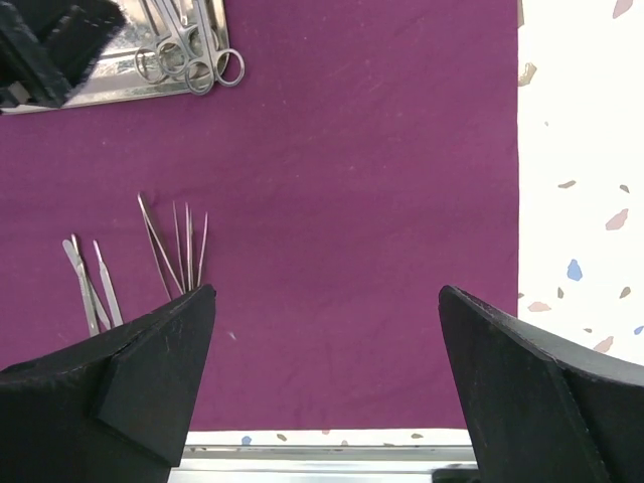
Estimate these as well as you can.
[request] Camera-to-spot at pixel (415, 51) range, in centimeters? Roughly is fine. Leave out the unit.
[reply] 31
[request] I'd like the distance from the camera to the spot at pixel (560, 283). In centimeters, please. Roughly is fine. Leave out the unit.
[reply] 35
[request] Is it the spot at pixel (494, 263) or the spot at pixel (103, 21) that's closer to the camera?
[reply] spot at pixel (103, 21)
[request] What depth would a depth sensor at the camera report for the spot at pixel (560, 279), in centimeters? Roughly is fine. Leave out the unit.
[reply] 35
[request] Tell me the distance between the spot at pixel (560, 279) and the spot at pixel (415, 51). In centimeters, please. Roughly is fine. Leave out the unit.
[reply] 23
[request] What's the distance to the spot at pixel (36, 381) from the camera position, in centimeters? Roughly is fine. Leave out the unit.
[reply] 6
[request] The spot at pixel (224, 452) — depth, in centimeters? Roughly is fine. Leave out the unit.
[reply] 46
